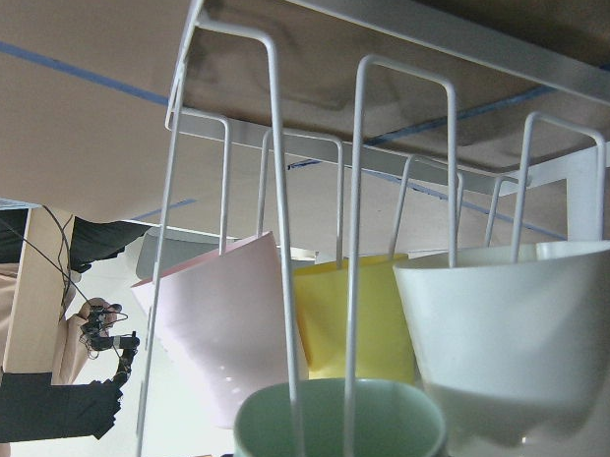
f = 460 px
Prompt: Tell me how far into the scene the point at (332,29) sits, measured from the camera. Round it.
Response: 17 cm

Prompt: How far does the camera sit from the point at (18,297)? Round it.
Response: 108 cm

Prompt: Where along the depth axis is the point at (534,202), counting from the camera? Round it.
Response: 40 cm

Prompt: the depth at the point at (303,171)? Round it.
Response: 35 cm

